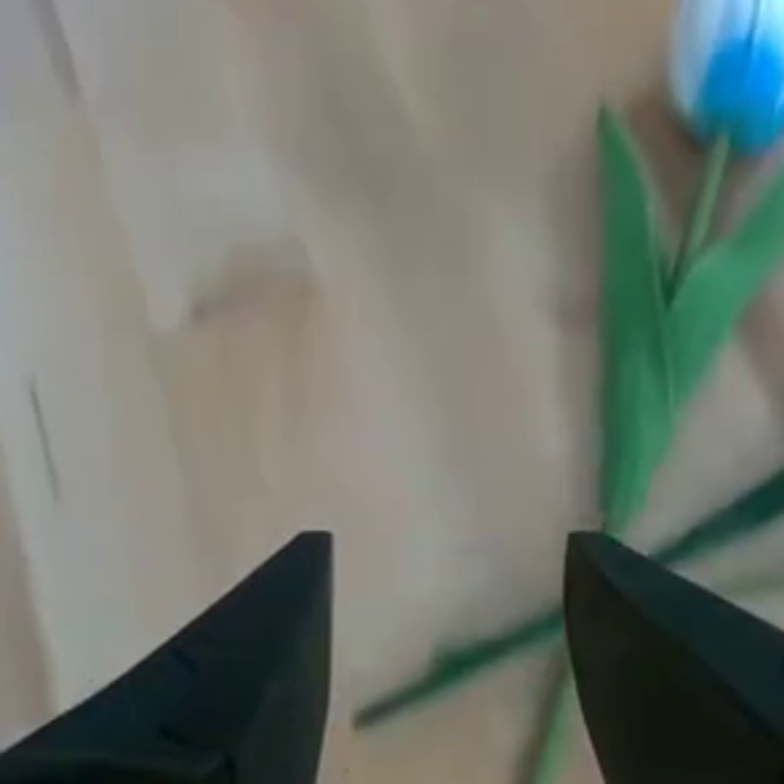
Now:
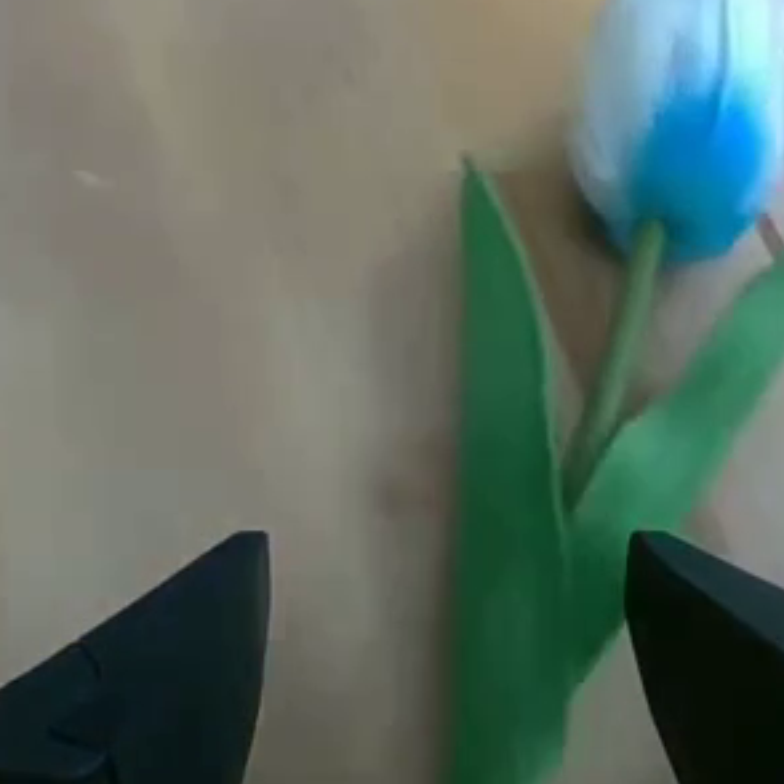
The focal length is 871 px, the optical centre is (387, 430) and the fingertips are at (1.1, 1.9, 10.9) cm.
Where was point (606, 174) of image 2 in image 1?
[687, 103]
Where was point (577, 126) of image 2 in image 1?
[668, 62]
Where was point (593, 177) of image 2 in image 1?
[680, 103]
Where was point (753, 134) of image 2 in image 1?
[777, 66]
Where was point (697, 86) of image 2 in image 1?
[738, 37]
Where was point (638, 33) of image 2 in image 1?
[701, 8]
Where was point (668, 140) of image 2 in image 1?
[721, 78]
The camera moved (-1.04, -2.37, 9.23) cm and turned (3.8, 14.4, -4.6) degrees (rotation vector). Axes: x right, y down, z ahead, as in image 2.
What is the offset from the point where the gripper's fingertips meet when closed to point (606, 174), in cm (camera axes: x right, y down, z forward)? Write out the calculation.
Match in image 1: (687, 103)
Lens distortion: small
With the camera's turn undone = (687, 103) rotated by (-3.8, -14.4, 4.6) degrees = (474, 198)
Disparity in x = 474 - 606 = -132 px
Pixels from centre = 474 - 387 = 87 px
Depth = (focal length · move right - pixels from centre · move ahead) / disparity = (871 · (-1.04) - 87 · 9.23) / (-132) = (-905.84 - 803.01) / (-132) = -1708.85 / (-132) = 12.9 cm
Right of the camera = (x - centre x) · depth / focal length = (606 - 387) · 12.9 / 871 = 3.2 cm
Down from the camera = (y - centre y) · depth / focal length = (174 - 430) · 12.9 / 871 = -3.8 cm
Offset = (right, down, depth) - fingertips = (3.2, -3.8, 12.9) - (1.1, 1.9, 10.9) = (2.1, -5.7, 2.0) cm
Would the fingertips close on that exact spot? no
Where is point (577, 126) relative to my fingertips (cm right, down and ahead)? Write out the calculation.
Match in image 1: (668, 62)
Lens distortion: small
With the camera's turn undone = (668, 62) rotated by (-3.8, -14.4, 4.6) degrees = (460, 158)
Disparity in x = 460 - 577 = -117 px
Pixels from centre = 460 - 387 = 73 px
Depth = (focal length · move right - pixels from centre · move ahead) / disparity = (871 · (-1.04) - 73 · 9.23) / (-117) = (-905.84 - 673.79) / (-117) = -1579.63 / (-117) = 13.5 cm
Right of the camera = (x - centre x) · depth / focal length = (577 - 387) · 13.5 / 871 = 2.9 cm
Down from the camera = (y - centre y) · depth / focal length = (126 - 430) · 13.5 / 871 = -4.7 cm
Offset = (right, down, depth) - fingertips = (2.9, -4.7, 13.5) - (1.1, 1.9, 10.9) = (1.8, -6.6, 2.6) cm
Would the fingertips close on that exact spot? no
